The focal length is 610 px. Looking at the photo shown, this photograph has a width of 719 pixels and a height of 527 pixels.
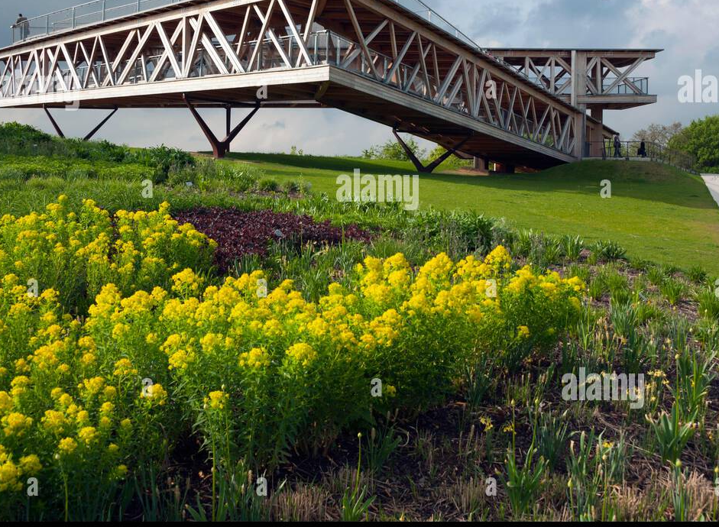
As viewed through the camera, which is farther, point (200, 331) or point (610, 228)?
point (610, 228)

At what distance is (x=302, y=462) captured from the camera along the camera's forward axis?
381cm

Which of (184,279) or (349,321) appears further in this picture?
(184,279)

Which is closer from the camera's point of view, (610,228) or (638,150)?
(610,228)

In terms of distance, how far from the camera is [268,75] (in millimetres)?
22287

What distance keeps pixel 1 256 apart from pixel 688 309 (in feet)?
25.1

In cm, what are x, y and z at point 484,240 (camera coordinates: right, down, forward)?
(196, -37, 939)

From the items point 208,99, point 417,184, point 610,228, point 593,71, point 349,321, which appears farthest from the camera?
point 593,71

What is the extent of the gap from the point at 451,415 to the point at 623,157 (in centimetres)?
4138

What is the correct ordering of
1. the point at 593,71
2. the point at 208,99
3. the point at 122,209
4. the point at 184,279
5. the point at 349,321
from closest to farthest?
the point at 349,321 < the point at 184,279 < the point at 122,209 < the point at 208,99 < the point at 593,71

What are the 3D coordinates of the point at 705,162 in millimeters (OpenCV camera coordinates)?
(35371, -10340, 60308)

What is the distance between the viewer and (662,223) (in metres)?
16.9

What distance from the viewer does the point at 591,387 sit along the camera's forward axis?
4.82m

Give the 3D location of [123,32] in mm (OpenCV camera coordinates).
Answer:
(-11794, -11560, 29940)

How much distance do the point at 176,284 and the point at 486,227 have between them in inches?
224

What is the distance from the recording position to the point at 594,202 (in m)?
20.2

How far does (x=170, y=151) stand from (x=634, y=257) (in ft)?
40.6

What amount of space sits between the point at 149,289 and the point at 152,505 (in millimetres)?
3469

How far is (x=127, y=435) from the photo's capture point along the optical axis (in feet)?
10.0

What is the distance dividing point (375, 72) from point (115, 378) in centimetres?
2092

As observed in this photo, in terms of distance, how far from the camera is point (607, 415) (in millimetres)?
4540

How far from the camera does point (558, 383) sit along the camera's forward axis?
16.4 feet
